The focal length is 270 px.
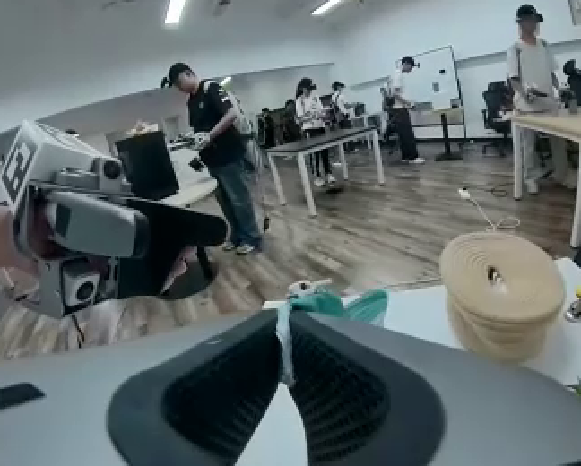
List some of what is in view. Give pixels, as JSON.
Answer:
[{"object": "teal scrap", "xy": [338, 305]}]

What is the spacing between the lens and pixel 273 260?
92.20 inches

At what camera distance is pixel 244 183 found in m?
2.419

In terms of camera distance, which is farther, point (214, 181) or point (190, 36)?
point (190, 36)

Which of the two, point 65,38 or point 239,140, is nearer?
point 239,140

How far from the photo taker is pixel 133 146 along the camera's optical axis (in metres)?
1.659

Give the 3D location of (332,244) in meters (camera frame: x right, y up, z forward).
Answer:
(0.365, -0.106, 2.361)

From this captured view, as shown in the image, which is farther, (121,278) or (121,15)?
(121,15)

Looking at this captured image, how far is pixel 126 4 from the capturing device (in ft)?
10.248

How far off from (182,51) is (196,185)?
12.257 feet

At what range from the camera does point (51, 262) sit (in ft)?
0.584

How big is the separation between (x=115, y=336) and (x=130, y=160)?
1237mm

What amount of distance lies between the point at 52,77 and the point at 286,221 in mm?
4580

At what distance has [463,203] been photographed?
236.7 centimetres

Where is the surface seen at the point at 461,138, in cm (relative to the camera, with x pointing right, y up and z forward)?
(321.4, 163.0, 432.1)

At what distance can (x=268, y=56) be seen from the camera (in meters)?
4.770

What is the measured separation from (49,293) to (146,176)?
184.4 centimetres

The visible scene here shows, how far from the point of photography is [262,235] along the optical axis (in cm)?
282.1
